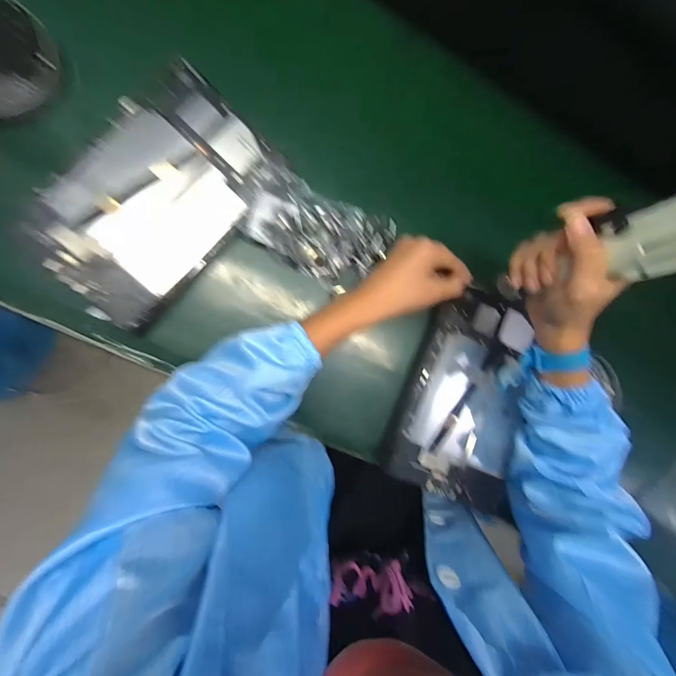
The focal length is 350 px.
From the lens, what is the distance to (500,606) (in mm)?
293

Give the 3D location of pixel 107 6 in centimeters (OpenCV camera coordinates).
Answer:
(-29.1, -42.0, 43.7)

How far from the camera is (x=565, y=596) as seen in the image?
0.977 ft

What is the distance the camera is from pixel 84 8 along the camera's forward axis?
426mm

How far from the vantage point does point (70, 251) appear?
327 millimetres

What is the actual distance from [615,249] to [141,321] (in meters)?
0.407

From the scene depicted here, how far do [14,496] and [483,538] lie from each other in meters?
1.443

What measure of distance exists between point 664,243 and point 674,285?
2.239 feet

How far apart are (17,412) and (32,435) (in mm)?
95

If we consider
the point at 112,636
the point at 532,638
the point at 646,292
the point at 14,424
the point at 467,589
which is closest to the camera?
the point at 112,636

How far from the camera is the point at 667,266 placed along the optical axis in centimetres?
23.0

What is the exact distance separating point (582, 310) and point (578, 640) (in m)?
0.266

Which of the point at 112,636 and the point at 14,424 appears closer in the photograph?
the point at 112,636

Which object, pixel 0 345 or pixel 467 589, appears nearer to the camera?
pixel 467 589

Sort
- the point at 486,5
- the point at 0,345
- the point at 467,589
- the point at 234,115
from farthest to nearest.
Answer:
the point at 486,5, the point at 0,345, the point at 234,115, the point at 467,589

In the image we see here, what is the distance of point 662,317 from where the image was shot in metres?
0.752

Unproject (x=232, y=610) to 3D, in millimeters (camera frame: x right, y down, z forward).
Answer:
(-61, 159, 201)

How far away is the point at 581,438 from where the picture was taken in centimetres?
33.4

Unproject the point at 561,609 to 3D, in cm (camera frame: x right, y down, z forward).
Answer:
(19.3, 23.4, 29.8)

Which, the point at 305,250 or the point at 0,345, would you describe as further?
the point at 0,345

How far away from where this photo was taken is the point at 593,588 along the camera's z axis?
0.291 metres

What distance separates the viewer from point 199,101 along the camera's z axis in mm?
346

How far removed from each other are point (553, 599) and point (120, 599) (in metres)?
0.344
